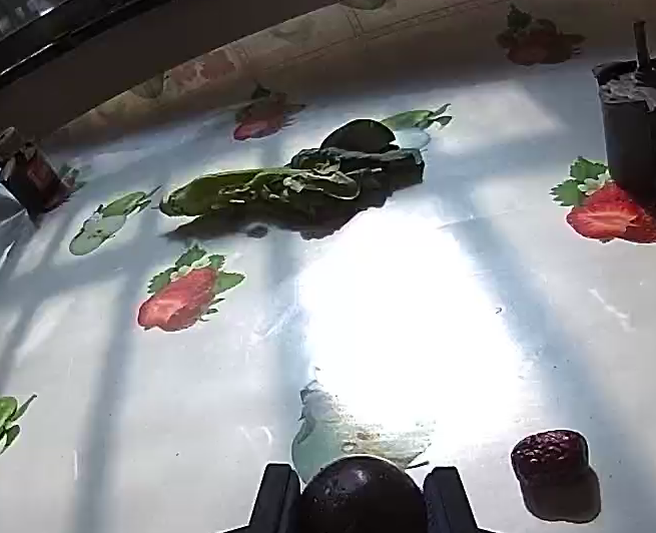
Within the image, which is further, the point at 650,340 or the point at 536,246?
the point at 536,246

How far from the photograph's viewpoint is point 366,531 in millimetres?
107

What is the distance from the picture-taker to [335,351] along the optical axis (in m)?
0.290

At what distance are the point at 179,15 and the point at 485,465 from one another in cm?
120.0

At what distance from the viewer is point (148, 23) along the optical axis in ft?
3.930

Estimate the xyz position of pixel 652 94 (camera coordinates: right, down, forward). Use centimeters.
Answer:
(16.7, -9.3, 28.1)

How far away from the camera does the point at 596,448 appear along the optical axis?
0.200 meters

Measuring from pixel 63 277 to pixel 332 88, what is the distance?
0.299m

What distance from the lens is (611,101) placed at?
0.948ft

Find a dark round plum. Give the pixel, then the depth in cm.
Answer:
(358,516), 10.8 cm

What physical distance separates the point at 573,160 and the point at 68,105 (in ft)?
4.176

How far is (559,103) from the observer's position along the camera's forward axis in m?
0.416

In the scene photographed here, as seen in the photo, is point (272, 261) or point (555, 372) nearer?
point (555, 372)

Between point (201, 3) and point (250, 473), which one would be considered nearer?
point (250, 473)

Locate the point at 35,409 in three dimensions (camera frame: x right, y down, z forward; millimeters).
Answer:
(-181, 84, 342)

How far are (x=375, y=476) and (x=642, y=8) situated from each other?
53.2cm

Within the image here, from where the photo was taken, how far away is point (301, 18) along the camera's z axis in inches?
22.62

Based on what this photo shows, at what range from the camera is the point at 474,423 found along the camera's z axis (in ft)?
0.753
